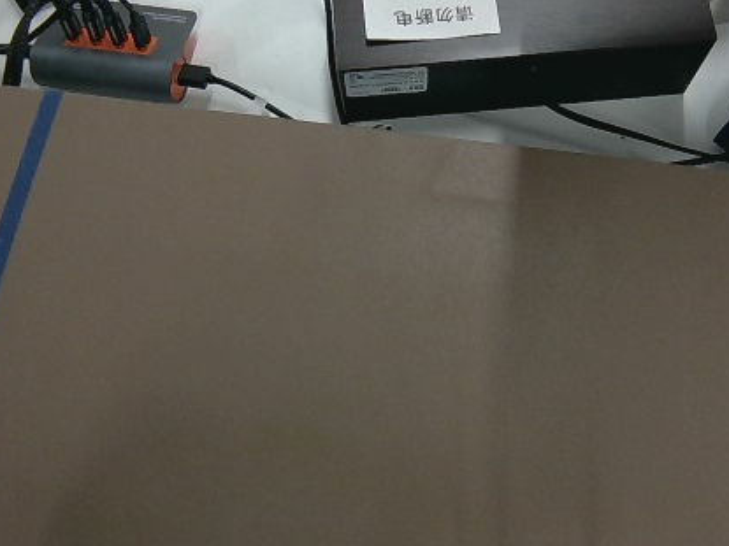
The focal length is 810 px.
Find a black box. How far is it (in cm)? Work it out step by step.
Position in the image: (599, 21)
Edges: (337, 40), (708, 12)
Size in pixels = √((708 − 337)² + (40 − 12)²) = 372 px
Real size ≈ 22.3 cm
Distance from the camera = focal length × real size / size in pixels = 810 × 22.3 / 372 = 48.6 cm
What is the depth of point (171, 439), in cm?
37.1
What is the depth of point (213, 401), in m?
0.377
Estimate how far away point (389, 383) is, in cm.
38.0
